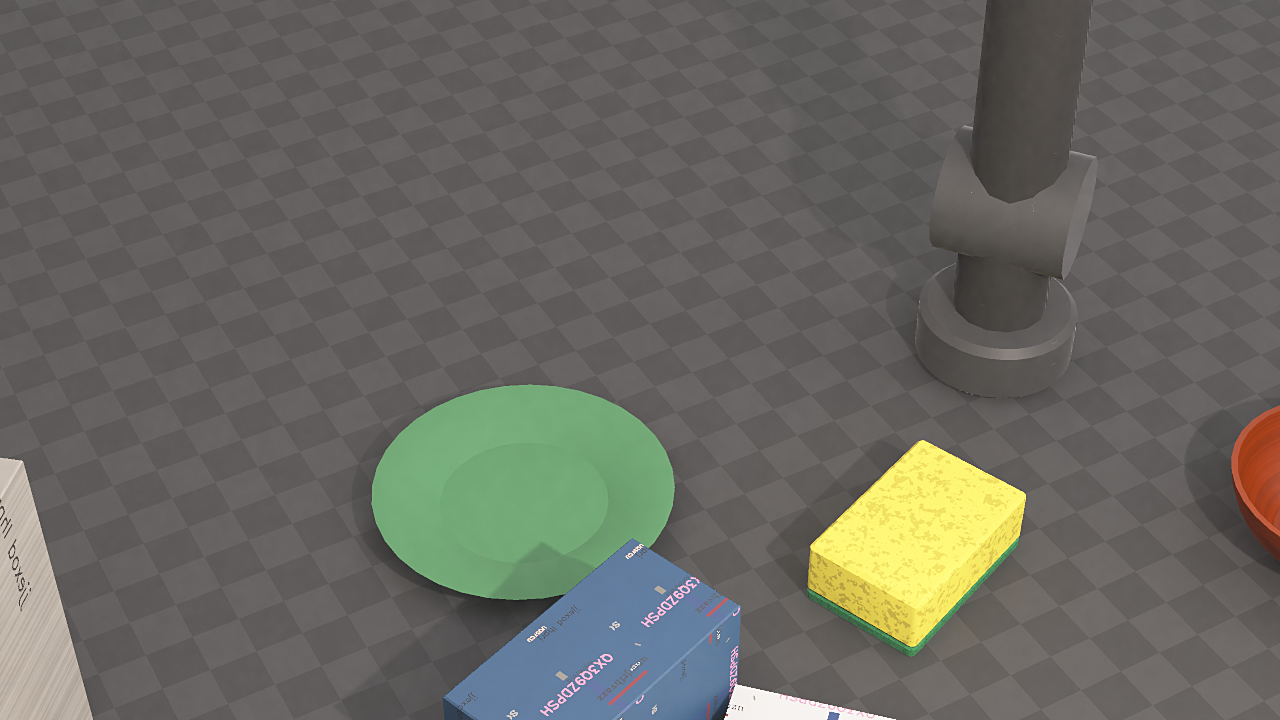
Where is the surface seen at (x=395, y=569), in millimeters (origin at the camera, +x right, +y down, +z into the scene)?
(-120, 103, 1041)

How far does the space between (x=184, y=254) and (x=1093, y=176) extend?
0.516 m

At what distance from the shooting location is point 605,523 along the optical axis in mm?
1057

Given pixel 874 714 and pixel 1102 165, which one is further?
pixel 1102 165

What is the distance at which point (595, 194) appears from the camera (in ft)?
4.161

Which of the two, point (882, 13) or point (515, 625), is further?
point (882, 13)

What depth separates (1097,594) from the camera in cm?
102.9

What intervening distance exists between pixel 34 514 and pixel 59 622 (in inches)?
2.51

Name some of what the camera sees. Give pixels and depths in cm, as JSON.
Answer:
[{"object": "plate", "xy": [520, 490], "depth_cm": 107.6}]

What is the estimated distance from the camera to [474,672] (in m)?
0.906

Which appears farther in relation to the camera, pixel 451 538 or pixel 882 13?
pixel 882 13

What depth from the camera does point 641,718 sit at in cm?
90.7

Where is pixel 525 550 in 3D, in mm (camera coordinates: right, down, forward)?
(-56, 94, 1045)

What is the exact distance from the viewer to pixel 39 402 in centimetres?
113.2

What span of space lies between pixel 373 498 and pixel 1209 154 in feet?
1.880

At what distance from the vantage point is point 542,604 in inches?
40.31

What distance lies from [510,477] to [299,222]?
0.255 metres

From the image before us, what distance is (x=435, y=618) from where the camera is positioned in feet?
3.337
